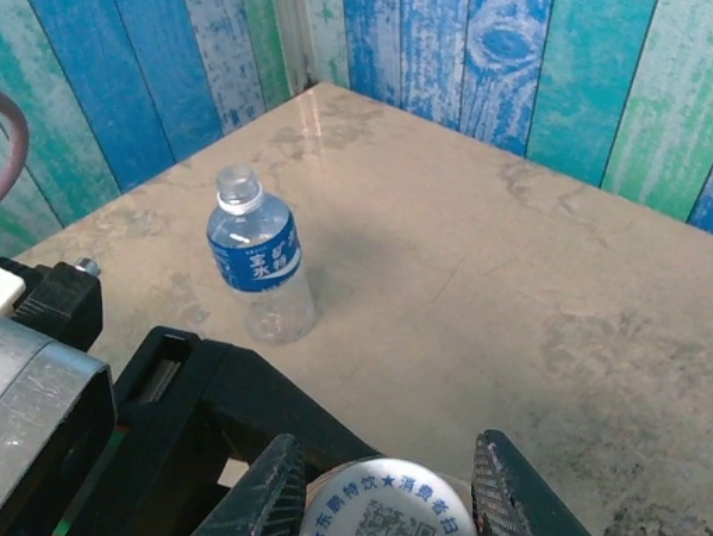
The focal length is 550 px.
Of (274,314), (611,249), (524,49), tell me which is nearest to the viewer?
(274,314)

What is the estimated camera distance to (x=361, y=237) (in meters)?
0.552

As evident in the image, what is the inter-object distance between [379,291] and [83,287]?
1.310ft

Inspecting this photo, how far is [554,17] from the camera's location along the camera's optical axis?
52.7cm

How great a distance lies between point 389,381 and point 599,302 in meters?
0.196

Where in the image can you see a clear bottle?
(259, 258)

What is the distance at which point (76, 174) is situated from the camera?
2.151 ft

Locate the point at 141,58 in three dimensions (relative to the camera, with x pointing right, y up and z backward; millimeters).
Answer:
(-250, 245, -651)

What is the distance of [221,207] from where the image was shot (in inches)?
15.37

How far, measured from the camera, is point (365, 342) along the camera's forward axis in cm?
46.0

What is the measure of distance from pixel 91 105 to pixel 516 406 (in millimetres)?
558

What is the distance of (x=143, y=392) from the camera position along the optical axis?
15.5cm

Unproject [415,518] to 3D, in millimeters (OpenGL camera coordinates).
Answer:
(9, -39, -85)

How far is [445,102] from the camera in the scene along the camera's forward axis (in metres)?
0.681

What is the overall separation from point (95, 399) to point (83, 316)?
0.061 ft

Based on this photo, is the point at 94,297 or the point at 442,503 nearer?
the point at 442,503

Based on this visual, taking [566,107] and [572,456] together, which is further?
[566,107]

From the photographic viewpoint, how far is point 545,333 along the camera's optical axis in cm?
44.8
